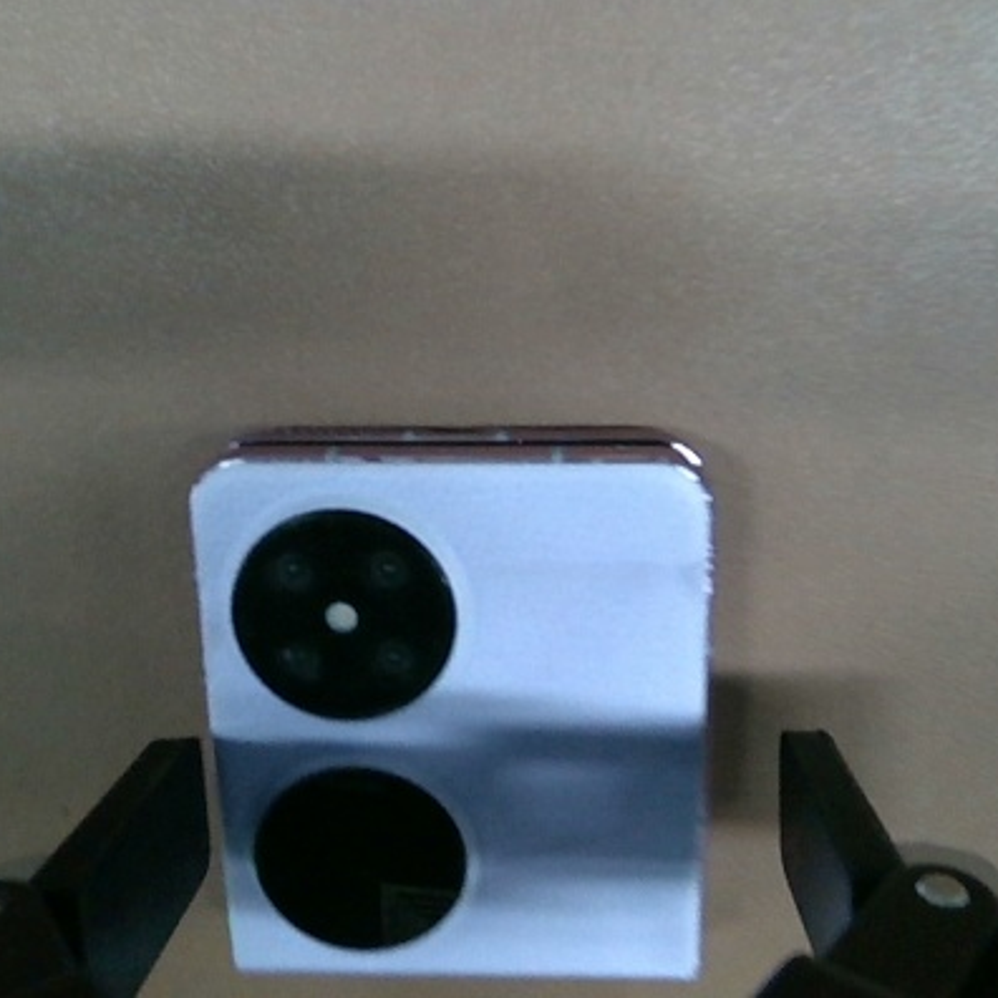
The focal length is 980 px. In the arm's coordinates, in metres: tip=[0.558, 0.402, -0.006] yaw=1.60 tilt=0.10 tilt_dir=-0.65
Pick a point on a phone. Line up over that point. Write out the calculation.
Phone: at (457, 709)
Spot straight below the gripper: (494, 752)
Offset right in the image ≈ -0.001 m
Offset up in the image ≈ 0.023 m
Image right, in the arm's axes = (cos(yaw), sin(yaw)) = (cos(1.60), sin(1.60)) = (-0.029, 1.000)
Image up, in the arm's axes = (-sin(yaw), cos(yaw)) = (-1.000, -0.029)
Move = offset right × image right + offset up × image up = -0.001 × (-0.029, 1.000) + 0.023 × (-1.000, -0.029) = (-0.023, -0.002) m
Target = tip + move = (0.558, 0.402) + (-0.023, -0.002) = (0.535, 0.400) m
Length of the move = √((-0.023)² + (-0.002)²) = 0.023 m
Lined up already (within 0.02 m)? 0.023 ≥ 0.02, so no
